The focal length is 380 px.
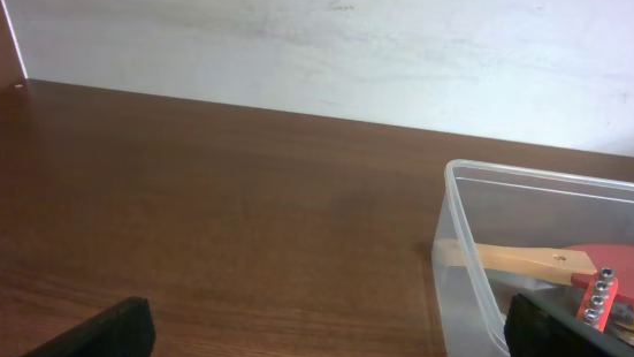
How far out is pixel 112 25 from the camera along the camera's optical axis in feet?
1.973

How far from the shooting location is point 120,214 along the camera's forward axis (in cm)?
38.0

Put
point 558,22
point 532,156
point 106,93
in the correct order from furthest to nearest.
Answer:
point 106,93, point 532,156, point 558,22

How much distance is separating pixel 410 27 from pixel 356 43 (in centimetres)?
8.3

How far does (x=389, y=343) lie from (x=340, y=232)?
13.0 cm

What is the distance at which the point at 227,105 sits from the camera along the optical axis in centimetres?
63.6

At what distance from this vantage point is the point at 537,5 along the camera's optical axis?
0.509 m

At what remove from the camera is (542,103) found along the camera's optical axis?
1.892ft

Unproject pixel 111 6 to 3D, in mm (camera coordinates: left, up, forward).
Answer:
(316, 265, 587)

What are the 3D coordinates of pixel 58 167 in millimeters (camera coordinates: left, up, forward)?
(299, 13, 441)

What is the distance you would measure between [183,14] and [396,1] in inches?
12.59

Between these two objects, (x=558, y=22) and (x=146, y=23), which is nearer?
(x=558, y=22)

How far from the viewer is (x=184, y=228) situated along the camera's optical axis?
14.51 inches

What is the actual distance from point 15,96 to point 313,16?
479mm

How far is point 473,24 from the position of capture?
53.3 cm

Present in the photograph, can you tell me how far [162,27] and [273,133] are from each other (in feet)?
0.801

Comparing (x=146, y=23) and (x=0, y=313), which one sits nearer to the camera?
(x=0, y=313)

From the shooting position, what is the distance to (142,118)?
0.567 m

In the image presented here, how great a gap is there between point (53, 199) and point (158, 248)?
0.142 meters

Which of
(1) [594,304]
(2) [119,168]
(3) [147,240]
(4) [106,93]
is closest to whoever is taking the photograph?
(1) [594,304]

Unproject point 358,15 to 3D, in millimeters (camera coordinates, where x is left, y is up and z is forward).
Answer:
(-61, 239, 547)

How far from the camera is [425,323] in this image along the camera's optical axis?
0.965 ft

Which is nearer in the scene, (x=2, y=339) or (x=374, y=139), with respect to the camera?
(x=2, y=339)
